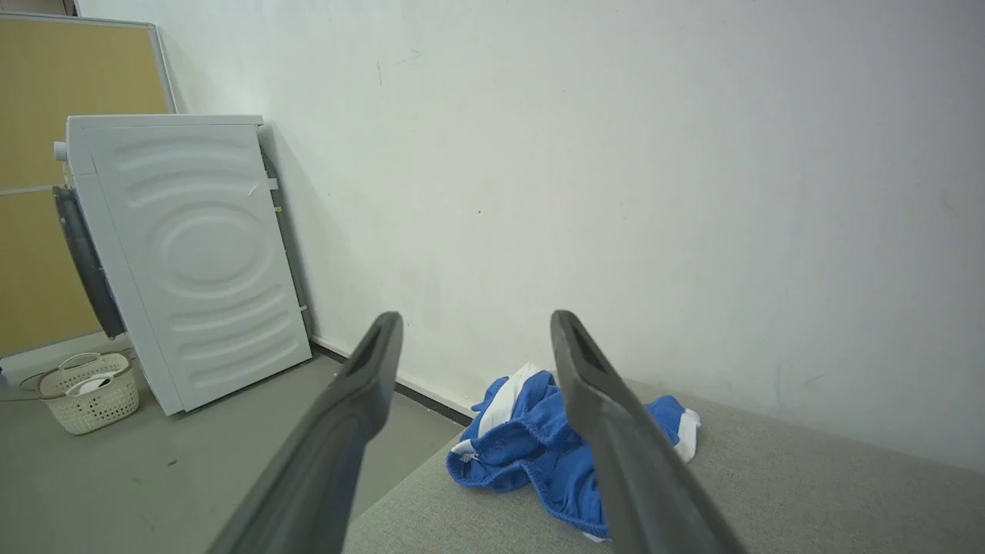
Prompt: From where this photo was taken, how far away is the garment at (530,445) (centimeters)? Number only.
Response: 34.3

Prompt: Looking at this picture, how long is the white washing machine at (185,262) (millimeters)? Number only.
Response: 777

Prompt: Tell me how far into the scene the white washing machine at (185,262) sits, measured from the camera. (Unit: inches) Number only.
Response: 38.4

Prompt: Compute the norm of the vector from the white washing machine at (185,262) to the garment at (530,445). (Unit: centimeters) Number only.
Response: 106.8

